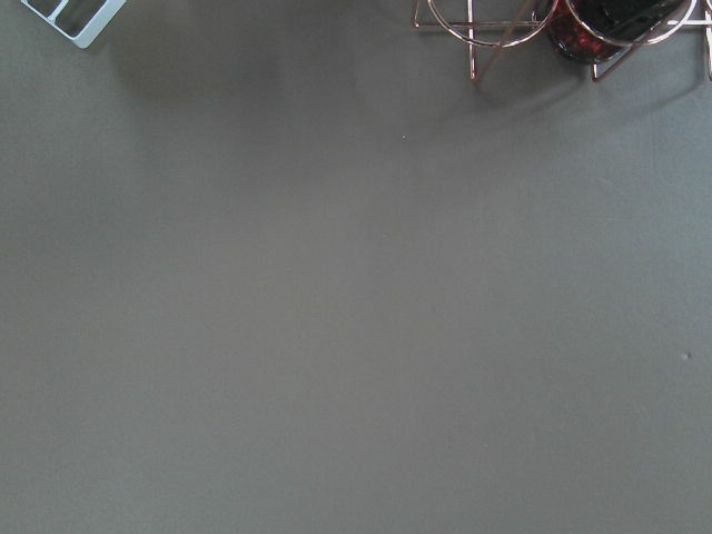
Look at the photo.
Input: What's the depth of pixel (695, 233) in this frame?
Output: Approx. 37.4 centimeters.
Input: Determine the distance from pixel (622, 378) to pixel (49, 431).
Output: Approx. 40.7 centimeters.
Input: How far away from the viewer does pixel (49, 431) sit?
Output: Approx. 36.3 centimeters.
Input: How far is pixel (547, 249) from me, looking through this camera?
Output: Approx. 37.3 centimeters.
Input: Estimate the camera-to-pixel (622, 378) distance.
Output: Approx. 36.8 centimeters.
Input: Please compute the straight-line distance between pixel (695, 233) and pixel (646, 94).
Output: Approx. 10.8 centimeters.
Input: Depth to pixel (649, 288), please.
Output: Approx. 37.2 centimeters.
